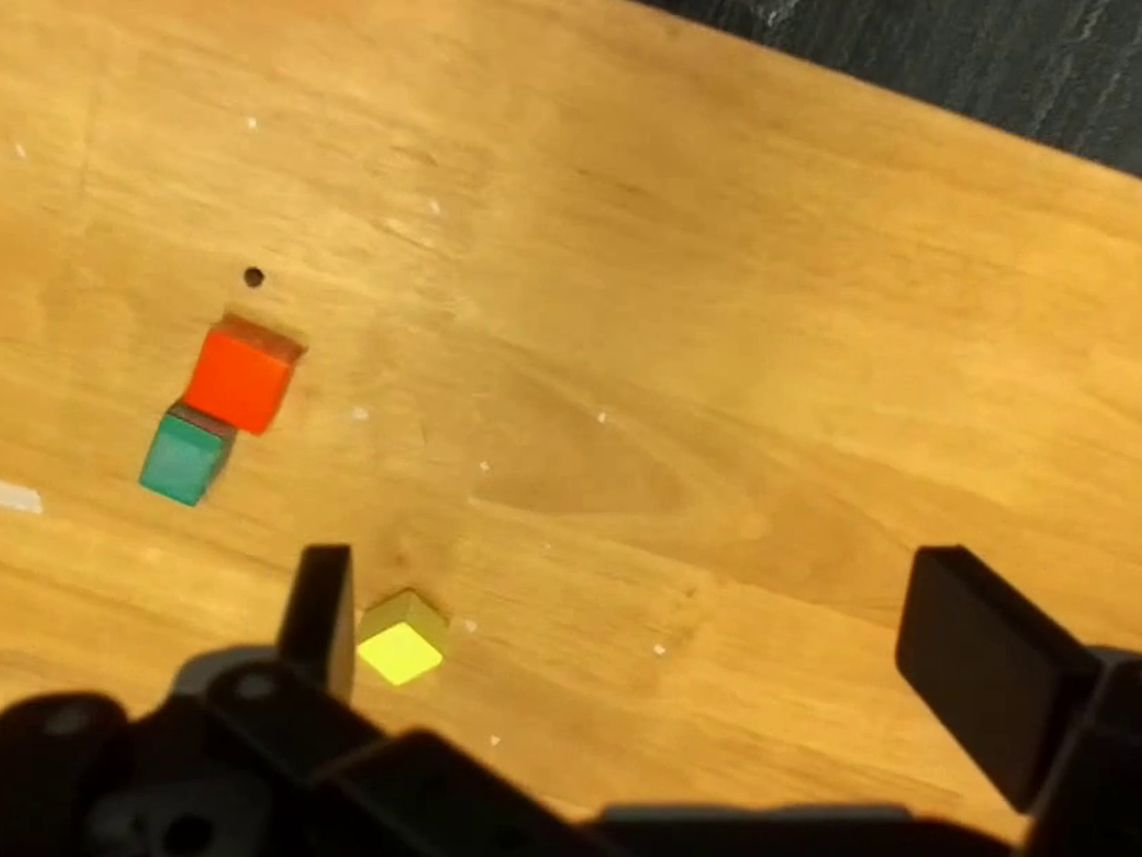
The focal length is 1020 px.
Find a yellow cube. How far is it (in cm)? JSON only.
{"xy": [402, 630], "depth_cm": 48.3}
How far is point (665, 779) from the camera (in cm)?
53.6
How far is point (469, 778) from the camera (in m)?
0.091
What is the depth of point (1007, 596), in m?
0.138
